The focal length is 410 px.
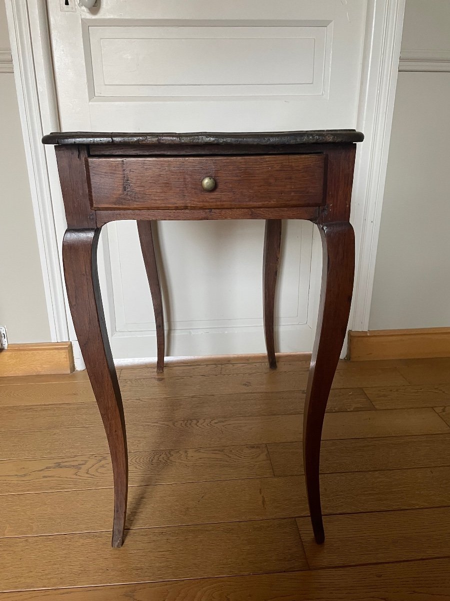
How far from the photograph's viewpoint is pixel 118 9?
122 cm

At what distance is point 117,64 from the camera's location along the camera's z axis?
1.27 meters

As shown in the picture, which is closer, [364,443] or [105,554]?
[105,554]

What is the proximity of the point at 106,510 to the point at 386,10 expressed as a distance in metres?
1.59

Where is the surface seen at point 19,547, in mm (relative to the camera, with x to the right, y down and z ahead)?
(-432, 518, 868)

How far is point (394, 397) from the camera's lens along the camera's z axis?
4.58 feet

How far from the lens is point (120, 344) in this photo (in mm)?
1604

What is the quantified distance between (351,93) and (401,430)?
1068 millimetres

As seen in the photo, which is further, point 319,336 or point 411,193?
point 411,193

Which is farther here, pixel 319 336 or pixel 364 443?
pixel 364 443

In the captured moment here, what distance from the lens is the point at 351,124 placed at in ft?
4.50

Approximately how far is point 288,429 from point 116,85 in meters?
1.18

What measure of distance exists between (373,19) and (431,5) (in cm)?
20

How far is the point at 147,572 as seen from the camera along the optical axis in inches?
32.1

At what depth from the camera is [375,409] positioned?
133cm

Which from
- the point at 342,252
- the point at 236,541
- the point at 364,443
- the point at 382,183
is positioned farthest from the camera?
the point at 382,183

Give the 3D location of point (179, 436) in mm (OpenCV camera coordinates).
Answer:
(-134, 398, 1206)

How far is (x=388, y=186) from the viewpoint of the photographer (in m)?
1.45

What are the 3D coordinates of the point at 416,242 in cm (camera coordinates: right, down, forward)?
(71, -22, 154)

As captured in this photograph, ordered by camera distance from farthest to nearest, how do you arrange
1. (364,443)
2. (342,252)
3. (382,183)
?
(382,183) → (364,443) → (342,252)

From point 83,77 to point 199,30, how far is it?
380 mm

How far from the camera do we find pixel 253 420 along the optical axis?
1.27 metres

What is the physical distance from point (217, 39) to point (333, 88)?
40 cm
